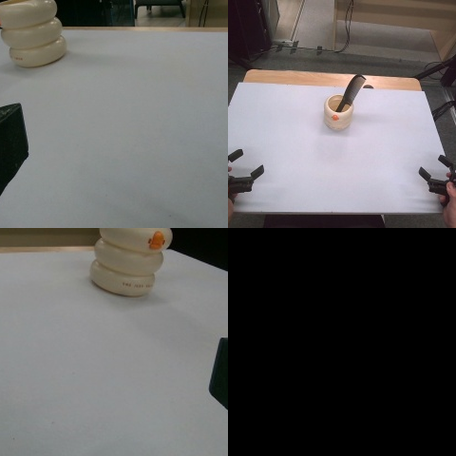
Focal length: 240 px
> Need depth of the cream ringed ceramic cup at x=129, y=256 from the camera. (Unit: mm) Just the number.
330
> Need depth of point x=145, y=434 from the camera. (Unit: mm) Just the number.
173
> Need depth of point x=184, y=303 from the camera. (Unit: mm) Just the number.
400
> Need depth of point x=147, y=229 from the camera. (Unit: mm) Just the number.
316
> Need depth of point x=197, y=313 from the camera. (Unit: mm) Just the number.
379
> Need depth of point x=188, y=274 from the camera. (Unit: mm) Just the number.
549
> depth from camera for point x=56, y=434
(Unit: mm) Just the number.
150
